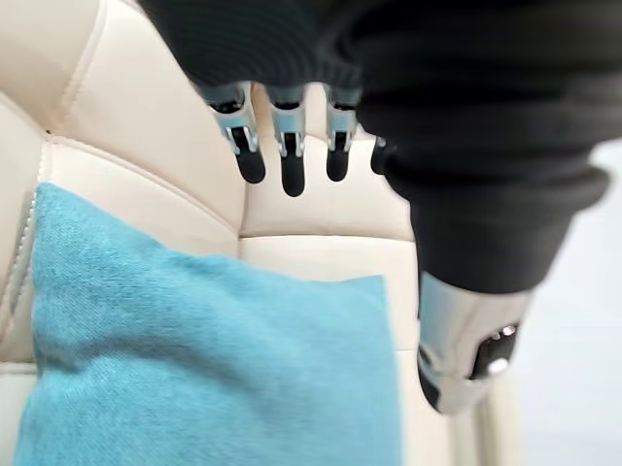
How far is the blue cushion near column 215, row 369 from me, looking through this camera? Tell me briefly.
Looks like 196 millimetres.

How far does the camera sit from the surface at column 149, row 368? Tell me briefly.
It's 183 millimetres away.

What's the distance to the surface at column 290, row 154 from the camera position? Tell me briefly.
Somewhere near 178 millimetres.

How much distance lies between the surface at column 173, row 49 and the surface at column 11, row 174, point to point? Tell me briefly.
Close to 230 millimetres.

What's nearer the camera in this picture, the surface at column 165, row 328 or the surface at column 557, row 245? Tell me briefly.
I'd say the surface at column 557, row 245.

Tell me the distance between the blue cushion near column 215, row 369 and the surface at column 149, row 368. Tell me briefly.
Estimated: 39 millimetres.

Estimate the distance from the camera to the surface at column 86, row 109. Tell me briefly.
Estimated at 272 millimetres.

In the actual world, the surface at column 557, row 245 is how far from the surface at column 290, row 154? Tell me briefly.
My estimate is 146 millimetres.

